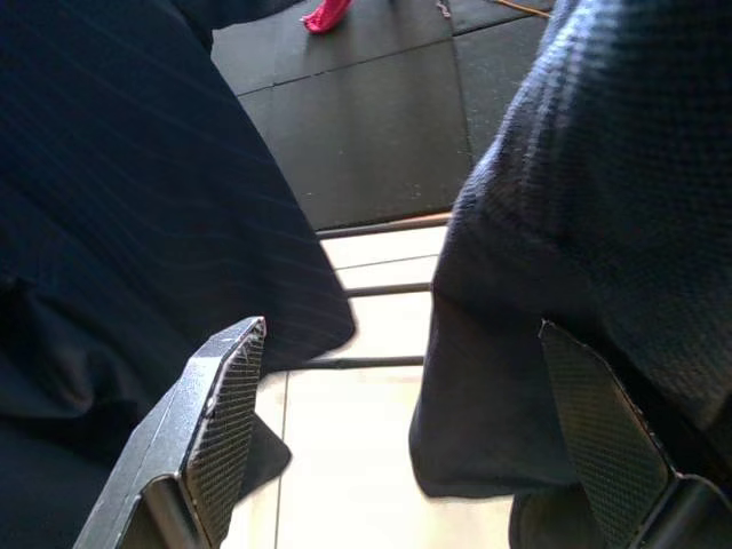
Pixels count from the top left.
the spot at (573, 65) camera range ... 6.7 cm
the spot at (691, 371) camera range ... 7.2 cm
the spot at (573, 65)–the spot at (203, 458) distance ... 8.0 cm
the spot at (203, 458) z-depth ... 7.1 cm
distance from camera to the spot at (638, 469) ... 7.2 cm
